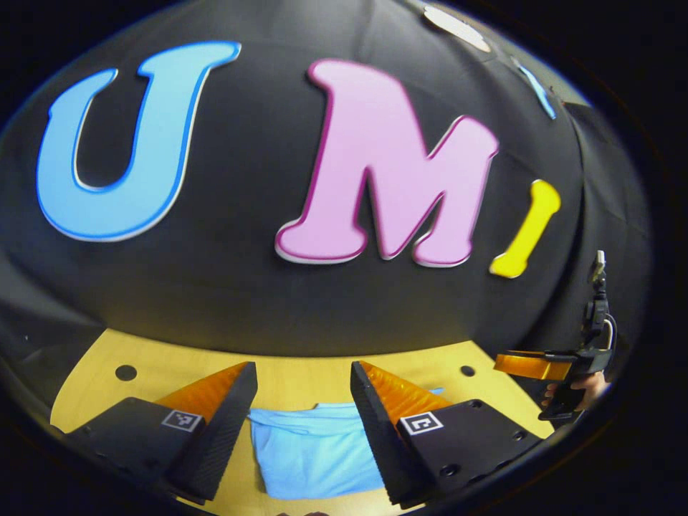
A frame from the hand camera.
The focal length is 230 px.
**What's the depth to the point at 329,126 (inches)? A rough figure will do. Number only.**
8

**What's the depth to the point at 137,236 (inches)? A rough figure will do. Number only.**
9

**What's the depth to the point at 164,360 (inches)? A rough figure will do. Number only.**
13

**What's the depth to the point at 178,360 (inches)? A rough figure will do. Number only.**
14

**What's the depth to the point at 469,395 (inches)? A rough figure will do. Number only.**
16

**What's the depth to the point at 477,218 (inches)? A rough figure will do. Number only.**
14

**Estimate, in the real 3D scene, the distance from the point at 329,126 to the point at 137,236. Answer in inches. A rough figure will do. Number only.**
12

